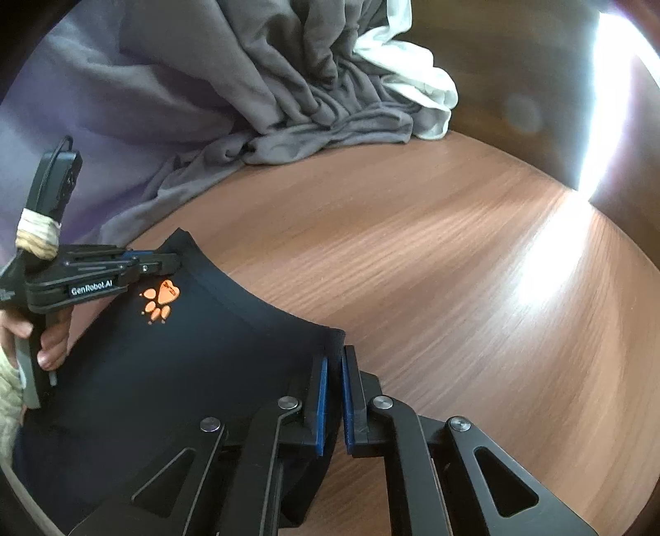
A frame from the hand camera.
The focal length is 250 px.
What's the distance from my viewpoint to the spot at pixel (450, 199)? Tell me briefly.
From the lens, the spot at pixel (450, 199) is about 20.2 cm away.
Depth to the spot at pixel (519, 297), please. Tell me briefly.
Along the camera's viewing axis, the spot at pixel (519, 297) is 13.1 cm out.
From where the camera sits, does the spot at pixel (270, 358) lie nearer than the spot at pixel (187, 317)? Answer yes or no.
yes
Check if the spot at pixel (418, 238) is closer to camera than the spot at pixel (403, 129). Answer yes or no.
yes
What's the distance from my viewpoint to the spot at pixel (432, 311)? Tell me briefly.
In camera coordinates, the spot at pixel (432, 311) has a depth of 13.9 cm.
In the actual world, the spot at pixel (187, 317) is how far from the spot at pixel (418, 238)? Tell me briefly.
The distance from the spot at pixel (187, 317) to the spot at pixel (418, 238) is 18.0 cm.
